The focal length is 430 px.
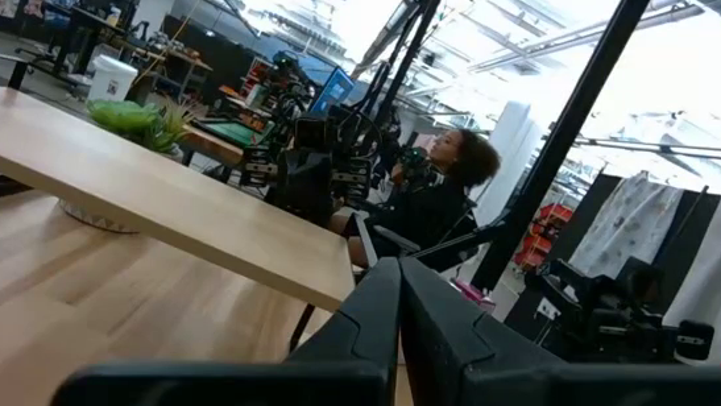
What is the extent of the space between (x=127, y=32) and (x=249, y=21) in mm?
1219

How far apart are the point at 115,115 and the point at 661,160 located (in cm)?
427.8

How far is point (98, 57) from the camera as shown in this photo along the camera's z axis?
13.849ft

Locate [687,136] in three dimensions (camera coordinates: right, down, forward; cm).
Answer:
(272.6, -55.5, 350.1)

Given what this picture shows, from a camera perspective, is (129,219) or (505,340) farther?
(129,219)

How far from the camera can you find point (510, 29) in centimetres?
393.1

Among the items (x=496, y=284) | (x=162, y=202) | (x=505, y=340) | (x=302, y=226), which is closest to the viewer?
(x=505, y=340)

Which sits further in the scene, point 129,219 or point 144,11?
point 144,11

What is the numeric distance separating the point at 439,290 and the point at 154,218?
0.939 feet

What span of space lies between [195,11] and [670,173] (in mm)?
4666

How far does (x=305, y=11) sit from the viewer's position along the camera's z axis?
421.3cm

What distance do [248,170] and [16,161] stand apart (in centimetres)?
33.5

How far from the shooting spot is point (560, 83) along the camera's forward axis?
13.412 ft

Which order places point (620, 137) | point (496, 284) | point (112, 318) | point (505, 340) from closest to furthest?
point (505, 340)
point (112, 318)
point (496, 284)
point (620, 137)

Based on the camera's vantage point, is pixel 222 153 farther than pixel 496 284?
Yes

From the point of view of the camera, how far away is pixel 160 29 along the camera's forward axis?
13.960 ft

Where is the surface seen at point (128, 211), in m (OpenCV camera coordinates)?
(-0.167, 0.006, 0.307)

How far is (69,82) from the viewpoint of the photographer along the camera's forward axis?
4.28m

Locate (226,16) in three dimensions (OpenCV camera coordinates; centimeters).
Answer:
(-133.4, -185.0, 423.2)

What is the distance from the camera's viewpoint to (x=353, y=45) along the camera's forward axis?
4281 millimetres

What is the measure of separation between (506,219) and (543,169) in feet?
0.35

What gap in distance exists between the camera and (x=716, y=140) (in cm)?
334.9

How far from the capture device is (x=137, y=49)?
4.26 metres
